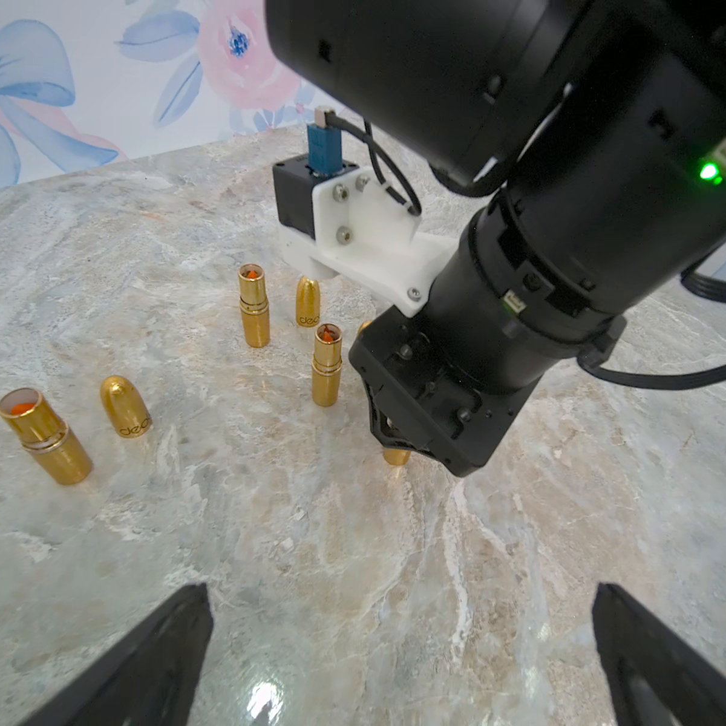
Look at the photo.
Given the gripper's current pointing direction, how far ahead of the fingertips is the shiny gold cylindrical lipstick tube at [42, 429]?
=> 9.7 cm
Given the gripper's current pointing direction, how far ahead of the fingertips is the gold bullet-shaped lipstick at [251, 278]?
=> 20.0 cm
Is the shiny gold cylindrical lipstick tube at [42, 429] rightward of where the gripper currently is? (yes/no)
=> no
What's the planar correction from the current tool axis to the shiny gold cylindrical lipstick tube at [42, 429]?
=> left 17.0 cm / down 2.3 cm
